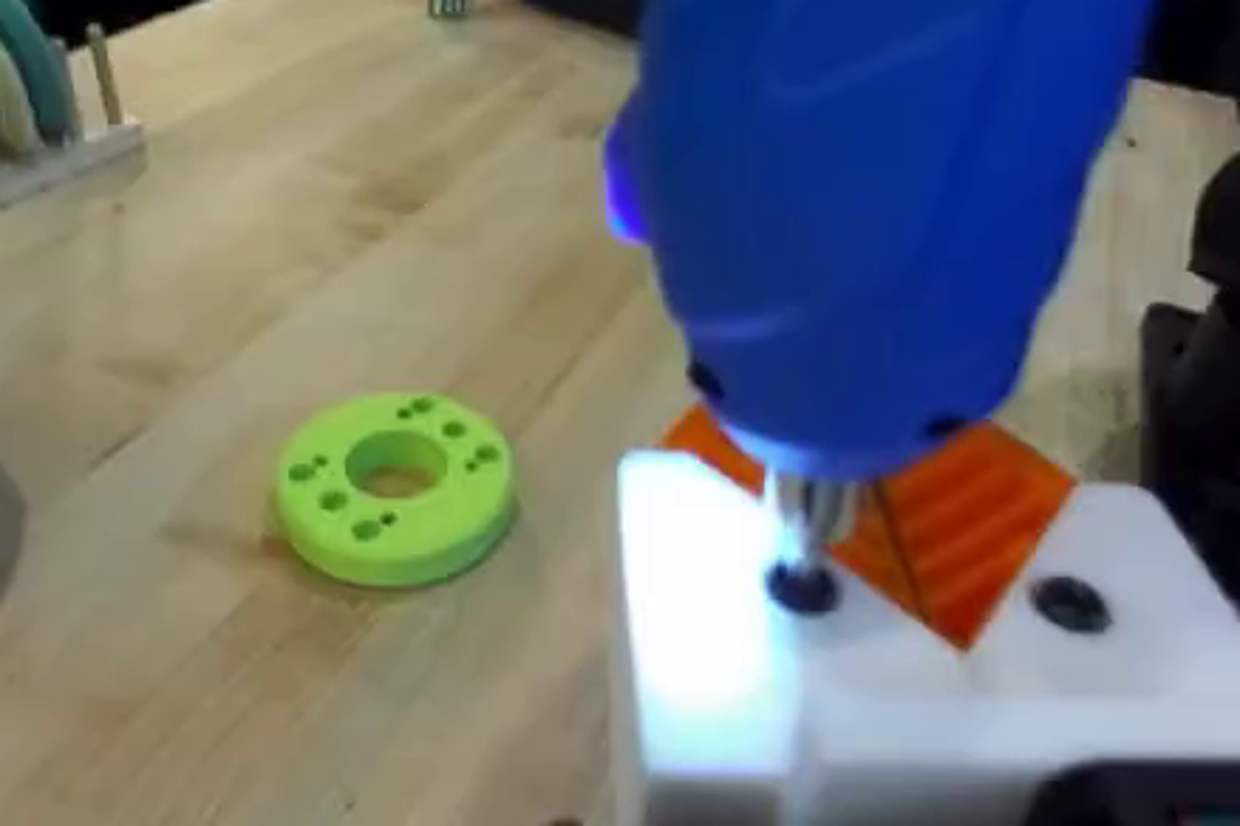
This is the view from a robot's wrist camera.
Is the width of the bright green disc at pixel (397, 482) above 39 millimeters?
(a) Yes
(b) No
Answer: a
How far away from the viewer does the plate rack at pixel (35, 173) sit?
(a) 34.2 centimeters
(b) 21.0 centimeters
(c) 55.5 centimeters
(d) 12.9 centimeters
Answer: c
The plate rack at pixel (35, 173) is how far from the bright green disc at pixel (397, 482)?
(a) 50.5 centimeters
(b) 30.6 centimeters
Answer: b
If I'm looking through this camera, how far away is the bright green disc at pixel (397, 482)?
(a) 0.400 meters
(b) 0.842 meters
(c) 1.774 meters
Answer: a
